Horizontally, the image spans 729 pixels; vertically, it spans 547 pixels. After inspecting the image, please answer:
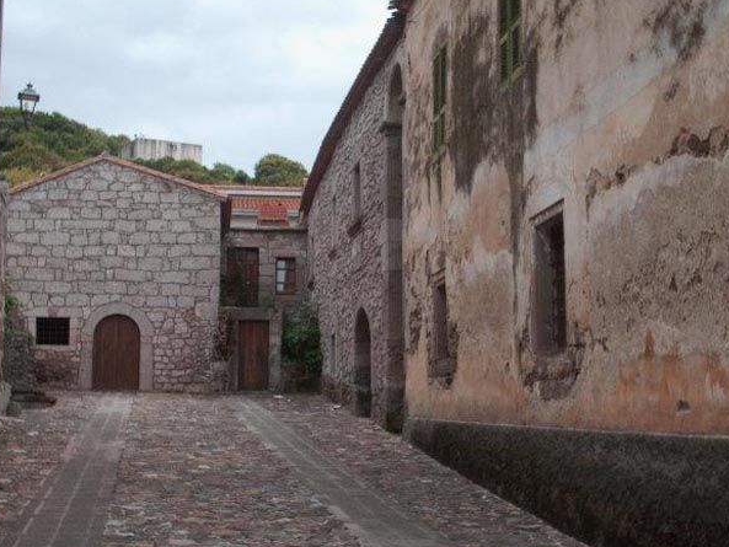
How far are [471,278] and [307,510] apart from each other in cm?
329

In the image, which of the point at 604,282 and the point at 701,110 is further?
the point at 604,282

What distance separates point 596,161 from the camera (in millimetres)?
6745

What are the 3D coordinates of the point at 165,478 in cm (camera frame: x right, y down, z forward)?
(-185, 191, 891)

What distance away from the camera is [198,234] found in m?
23.5

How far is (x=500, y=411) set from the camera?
8.78m

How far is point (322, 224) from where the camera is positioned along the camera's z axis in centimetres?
2247

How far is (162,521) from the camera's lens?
6.87 metres

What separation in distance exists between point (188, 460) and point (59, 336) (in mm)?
13872

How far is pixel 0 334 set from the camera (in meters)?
15.1

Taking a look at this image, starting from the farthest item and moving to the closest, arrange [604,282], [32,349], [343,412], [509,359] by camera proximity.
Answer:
[32,349] > [343,412] > [509,359] > [604,282]

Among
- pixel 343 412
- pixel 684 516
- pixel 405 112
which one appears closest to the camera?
pixel 684 516

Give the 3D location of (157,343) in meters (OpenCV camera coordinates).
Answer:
(-5.00, 1.70, 23.16)

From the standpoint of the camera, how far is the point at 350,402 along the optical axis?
1695 centimetres

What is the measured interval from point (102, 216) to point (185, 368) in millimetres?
4192

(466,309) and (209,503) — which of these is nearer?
(209,503)

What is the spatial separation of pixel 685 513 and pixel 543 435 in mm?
2378

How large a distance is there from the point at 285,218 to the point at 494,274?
79.7 ft

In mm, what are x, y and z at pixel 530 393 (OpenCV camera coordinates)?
(1379, 1001, 8000)

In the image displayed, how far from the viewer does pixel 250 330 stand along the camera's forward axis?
25090mm

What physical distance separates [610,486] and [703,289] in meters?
1.54

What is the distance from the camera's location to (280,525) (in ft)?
22.5

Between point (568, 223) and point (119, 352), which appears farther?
point (119, 352)
